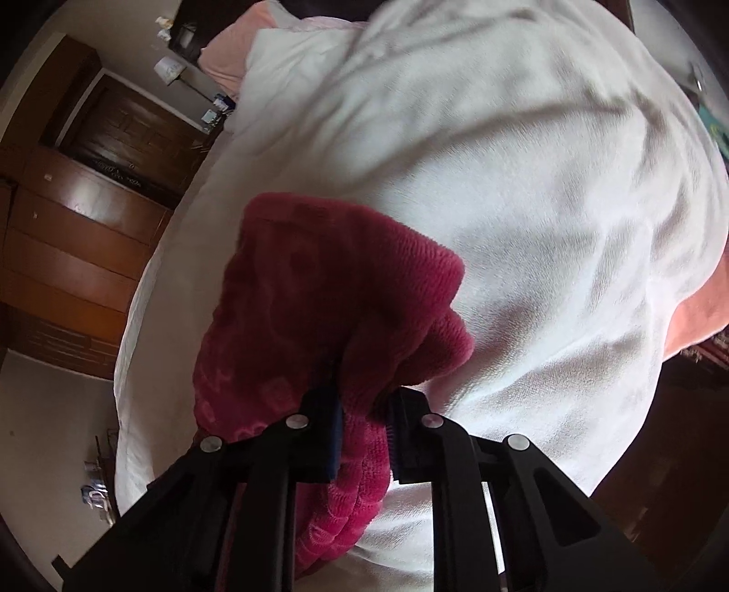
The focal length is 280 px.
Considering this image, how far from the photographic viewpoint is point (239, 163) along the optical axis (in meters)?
0.394

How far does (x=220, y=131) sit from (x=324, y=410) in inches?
70.41

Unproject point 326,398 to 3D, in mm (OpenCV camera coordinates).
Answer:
(-12, 35, 92)

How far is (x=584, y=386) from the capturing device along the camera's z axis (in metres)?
0.126

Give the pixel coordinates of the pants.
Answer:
[327,291]

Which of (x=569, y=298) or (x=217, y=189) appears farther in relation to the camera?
(x=217, y=189)

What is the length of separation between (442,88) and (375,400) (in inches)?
6.95

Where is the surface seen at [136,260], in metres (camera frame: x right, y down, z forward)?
(-2.205, -0.359, 2.046)

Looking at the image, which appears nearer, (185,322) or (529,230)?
(529,230)

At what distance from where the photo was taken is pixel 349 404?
99mm

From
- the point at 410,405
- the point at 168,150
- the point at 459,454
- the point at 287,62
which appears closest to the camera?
the point at 459,454

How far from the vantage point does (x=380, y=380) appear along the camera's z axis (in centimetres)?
9.7

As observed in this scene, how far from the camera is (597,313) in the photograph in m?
0.119

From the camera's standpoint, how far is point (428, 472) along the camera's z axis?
6.6 cm

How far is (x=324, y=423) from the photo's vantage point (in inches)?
3.15

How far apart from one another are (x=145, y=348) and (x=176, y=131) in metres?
3.214

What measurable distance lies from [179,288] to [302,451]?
1.510 feet

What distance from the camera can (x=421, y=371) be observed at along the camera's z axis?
0.101 m
